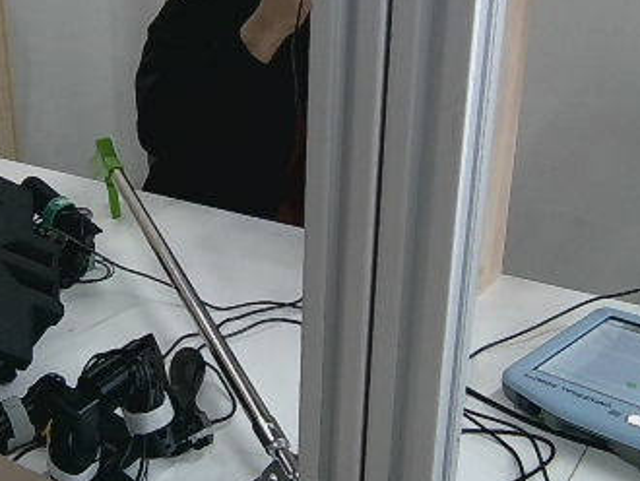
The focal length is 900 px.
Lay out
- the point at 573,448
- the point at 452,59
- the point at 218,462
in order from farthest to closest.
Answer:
the point at 573,448
the point at 218,462
the point at 452,59

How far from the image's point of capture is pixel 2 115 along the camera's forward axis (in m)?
2.446

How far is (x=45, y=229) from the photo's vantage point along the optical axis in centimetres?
97.6

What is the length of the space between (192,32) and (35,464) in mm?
796

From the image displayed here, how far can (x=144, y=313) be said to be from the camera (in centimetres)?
98.7

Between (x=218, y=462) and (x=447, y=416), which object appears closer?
(x=447, y=416)

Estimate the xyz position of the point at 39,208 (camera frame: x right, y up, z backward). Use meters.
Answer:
(-0.325, 0.037, -1.016)

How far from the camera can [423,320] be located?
0.346 m

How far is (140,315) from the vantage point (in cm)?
98.2

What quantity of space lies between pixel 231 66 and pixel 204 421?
701mm

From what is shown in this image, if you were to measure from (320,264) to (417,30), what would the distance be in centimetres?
9.9

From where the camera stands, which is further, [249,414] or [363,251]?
[249,414]

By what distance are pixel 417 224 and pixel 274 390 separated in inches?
21.47

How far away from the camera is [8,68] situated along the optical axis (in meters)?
2.443

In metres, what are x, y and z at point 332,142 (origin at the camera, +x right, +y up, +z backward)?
(0.005, 0.037, -0.339)

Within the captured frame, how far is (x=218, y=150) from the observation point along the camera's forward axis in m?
1.360

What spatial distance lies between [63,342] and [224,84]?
54.5cm

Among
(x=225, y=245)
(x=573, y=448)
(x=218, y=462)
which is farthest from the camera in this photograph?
(x=225, y=245)

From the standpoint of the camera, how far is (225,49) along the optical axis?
1.311 meters

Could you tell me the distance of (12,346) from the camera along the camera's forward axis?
0.724 m

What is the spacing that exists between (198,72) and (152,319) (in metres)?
0.499

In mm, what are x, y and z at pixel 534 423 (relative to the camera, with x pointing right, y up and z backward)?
(187, -162, -819)

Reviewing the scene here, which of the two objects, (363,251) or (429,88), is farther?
(363,251)
